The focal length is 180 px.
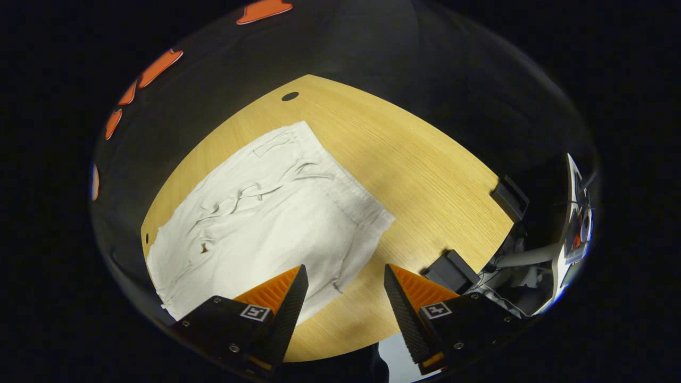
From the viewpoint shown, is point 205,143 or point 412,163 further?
point 205,143

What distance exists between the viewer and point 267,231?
0.745 feet

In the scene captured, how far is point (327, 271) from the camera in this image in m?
0.19

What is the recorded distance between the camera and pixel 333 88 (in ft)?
1.32

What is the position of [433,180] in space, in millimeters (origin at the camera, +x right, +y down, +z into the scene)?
(143, -27, 238)

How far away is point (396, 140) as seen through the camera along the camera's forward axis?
281 millimetres

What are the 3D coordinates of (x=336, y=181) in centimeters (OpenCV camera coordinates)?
(-0.7, -2.4, 24.7)

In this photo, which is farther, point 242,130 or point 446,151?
point 242,130

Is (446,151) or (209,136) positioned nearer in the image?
(446,151)

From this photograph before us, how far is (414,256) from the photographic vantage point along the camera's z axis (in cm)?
19.4

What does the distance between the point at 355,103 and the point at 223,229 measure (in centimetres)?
40.7

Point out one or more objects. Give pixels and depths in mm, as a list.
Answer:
- trousers (255, 218): 238 mm
- wooden bench (425, 175): 243 mm

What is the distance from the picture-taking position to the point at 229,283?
0.628 feet

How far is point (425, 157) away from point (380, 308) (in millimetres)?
271

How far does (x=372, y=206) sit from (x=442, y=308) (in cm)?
17.5

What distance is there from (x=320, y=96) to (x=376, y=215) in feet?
1.28

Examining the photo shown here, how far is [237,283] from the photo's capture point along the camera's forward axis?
0.628 ft

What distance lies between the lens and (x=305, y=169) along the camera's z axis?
266 millimetres
